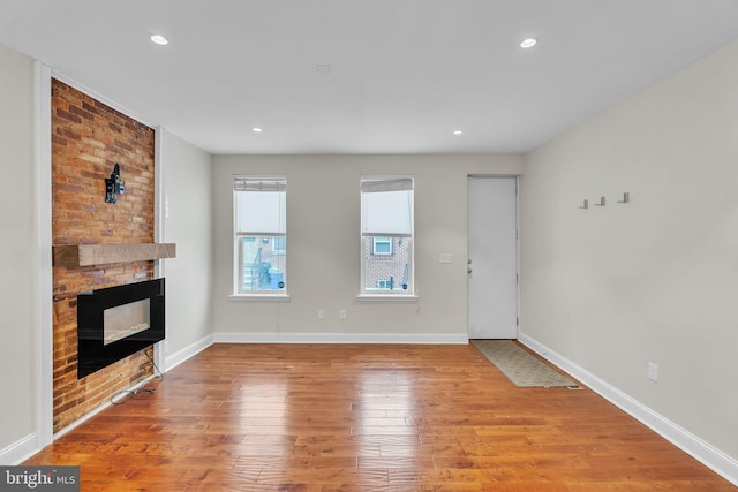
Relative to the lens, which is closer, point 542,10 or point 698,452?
point 542,10

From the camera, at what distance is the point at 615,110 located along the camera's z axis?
9.67 feet

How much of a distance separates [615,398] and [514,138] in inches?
110

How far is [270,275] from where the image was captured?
477cm

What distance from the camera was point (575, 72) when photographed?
2385 mm

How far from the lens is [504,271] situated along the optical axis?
4.80m

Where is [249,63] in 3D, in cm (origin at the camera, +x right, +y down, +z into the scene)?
(-80, -122, 227)

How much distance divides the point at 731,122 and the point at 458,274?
3.05 metres

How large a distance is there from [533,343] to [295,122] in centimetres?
392

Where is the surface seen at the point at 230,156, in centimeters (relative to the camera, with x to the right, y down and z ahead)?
(-193, -125, 470)

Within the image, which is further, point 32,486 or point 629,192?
point 629,192

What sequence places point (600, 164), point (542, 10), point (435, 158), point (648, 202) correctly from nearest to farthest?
point (542, 10)
point (648, 202)
point (600, 164)
point (435, 158)

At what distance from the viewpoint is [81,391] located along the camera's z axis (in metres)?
2.64

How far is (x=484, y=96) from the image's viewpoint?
2777 millimetres

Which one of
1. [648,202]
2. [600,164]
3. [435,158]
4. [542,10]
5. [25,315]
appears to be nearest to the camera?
[542,10]

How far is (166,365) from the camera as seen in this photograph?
369 cm

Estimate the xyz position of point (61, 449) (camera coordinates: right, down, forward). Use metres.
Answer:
(-2.07, 1.37, 2.28)

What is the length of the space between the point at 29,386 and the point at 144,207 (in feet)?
5.86

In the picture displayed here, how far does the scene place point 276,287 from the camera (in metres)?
4.77

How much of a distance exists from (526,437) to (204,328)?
3893mm

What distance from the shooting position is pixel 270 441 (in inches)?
93.7

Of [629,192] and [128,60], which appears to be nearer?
[128,60]

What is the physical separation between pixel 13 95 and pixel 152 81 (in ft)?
2.60
